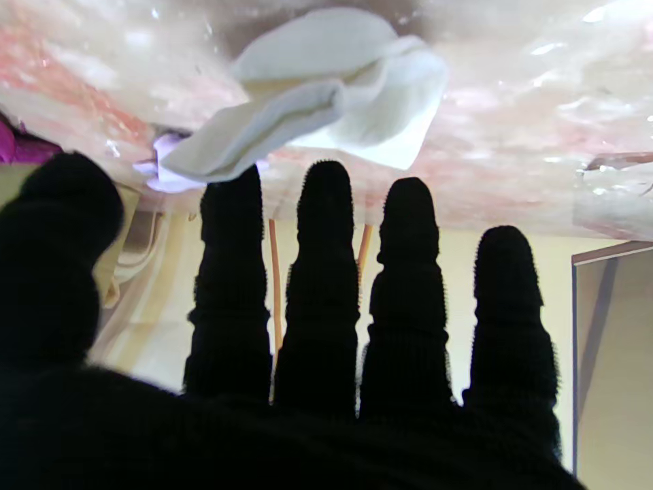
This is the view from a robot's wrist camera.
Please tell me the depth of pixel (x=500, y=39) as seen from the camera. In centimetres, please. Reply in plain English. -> Maybe 13.7 cm.
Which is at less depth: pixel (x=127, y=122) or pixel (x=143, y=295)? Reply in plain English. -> I'd say pixel (x=127, y=122).
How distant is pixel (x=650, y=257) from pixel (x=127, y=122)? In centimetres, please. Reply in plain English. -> Roughly 47.3 cm in a straight line.
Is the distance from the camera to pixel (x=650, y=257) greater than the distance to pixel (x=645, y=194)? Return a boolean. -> True
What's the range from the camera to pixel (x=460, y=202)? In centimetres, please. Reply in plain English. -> 33.2 cm from the camera.
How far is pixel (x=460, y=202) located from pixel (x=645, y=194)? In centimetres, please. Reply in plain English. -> I'd say 12.1 cm.
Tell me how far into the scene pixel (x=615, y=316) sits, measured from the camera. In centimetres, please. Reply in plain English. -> It's roughly 37.6 cm from the lens.
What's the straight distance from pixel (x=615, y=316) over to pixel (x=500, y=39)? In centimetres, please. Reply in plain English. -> Close to 35.3 cm.
